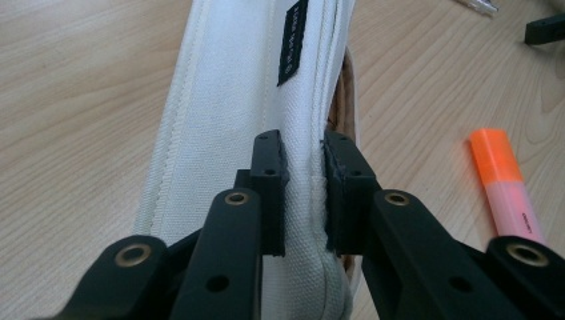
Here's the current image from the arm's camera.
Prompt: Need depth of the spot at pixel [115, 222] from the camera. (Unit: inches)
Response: 5.7 inches

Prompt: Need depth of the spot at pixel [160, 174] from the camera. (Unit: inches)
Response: 6.1 inches

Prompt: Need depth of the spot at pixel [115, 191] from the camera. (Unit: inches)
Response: 5.9 inches

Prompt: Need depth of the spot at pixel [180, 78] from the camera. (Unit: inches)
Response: 7.1 inches

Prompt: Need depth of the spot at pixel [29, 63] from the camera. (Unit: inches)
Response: 6.5 inches

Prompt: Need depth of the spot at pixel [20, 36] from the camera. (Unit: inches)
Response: 6.8 inches

